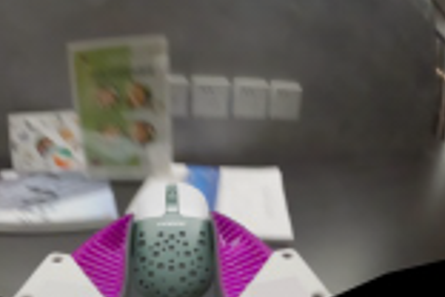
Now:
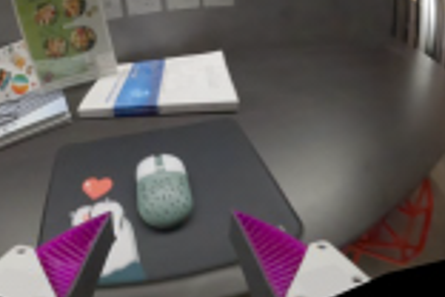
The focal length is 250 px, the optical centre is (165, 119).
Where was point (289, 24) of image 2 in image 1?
[344, 138]
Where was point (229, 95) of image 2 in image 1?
[284, 230]
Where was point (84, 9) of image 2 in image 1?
[148, 102]
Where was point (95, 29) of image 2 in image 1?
[156, 127]
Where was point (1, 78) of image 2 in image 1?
[44, 145]
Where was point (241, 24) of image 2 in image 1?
[300, 137]
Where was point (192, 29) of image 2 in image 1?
[252, 139]
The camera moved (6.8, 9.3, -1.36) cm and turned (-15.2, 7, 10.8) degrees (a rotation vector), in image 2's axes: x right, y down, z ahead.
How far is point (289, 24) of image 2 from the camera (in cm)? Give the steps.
Match in image 1: (344, 138)
Lens distortion: too large to triangulate
Estimated depth ~ 69.1 cm
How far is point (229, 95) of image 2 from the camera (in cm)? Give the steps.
Match in image 1: (284, 230)
Lens distortion: too large to triangulate
Estimated depth ~ 44.1 cm
